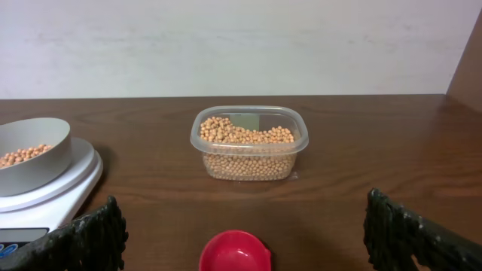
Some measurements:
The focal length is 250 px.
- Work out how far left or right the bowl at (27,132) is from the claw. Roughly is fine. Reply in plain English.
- The side offset from the fingertips to the bowl at (27,132) works out to 29 cm left.
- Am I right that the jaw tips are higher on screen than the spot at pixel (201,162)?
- No.
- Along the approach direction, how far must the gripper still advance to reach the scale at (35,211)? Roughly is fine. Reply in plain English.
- In the pointing direction, the distance still to close between the jaws and the scale is 14 cm.
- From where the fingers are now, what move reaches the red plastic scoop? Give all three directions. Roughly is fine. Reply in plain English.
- Relative to the jaws and in their own frame, the red plastic scoop is 0 cm left, 13 cm down and 9 cm forward.
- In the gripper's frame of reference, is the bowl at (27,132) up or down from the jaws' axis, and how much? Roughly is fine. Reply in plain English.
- The up/down move of the end effector in its own frame that lines it up with the bowl at (27,132) is 7 cm down.
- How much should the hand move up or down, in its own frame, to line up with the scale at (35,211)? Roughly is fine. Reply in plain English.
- The up/down offset of the scale at (35,211) from the tool axis, in the tool frame, is 13 cm down.
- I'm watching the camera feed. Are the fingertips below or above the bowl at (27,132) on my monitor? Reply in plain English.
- The fingertips appear below the bowl at (27,132) in the photo.
